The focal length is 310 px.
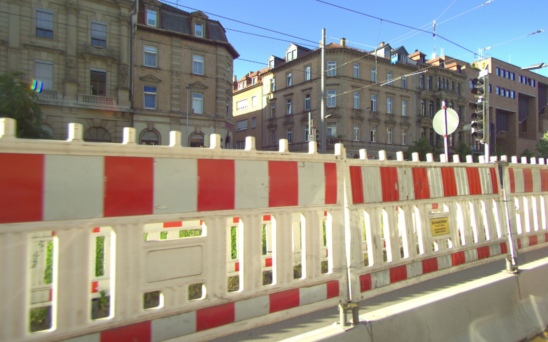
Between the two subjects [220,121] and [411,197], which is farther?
[220,121]

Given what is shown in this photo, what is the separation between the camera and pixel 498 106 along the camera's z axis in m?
56.2

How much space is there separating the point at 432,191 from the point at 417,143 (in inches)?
1591

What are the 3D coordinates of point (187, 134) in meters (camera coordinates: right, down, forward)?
(-7.72, -3.16, 27.95)

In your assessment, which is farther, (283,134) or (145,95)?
(283,134)

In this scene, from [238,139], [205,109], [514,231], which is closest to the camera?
[514,231]

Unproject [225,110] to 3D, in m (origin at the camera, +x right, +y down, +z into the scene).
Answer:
(-4.78, -5.74, 30.50)

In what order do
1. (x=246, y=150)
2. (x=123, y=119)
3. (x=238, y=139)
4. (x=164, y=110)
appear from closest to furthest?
(x=123, y=119) → (x=164, y=110) → (x=246, y=150) → (x=238, y=139)

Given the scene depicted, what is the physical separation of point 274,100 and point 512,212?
42.2m

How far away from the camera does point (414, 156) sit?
39.4 m

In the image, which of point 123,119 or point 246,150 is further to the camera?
point 246,150

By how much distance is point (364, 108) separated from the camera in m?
39.1

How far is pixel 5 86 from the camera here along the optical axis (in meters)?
18.3

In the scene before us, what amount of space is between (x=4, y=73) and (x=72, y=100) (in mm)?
5278

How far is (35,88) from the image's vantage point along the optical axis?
73.9 ft

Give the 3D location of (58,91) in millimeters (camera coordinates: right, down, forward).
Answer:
(-15694, -5547, 22639)

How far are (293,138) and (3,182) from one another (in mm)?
29414

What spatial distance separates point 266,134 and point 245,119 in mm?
6257

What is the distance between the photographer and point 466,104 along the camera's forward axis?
50.8m

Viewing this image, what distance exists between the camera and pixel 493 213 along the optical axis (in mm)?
3101

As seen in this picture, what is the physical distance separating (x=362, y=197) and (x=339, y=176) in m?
35.8

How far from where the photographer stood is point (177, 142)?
27393 mm

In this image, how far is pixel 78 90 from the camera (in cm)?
2317
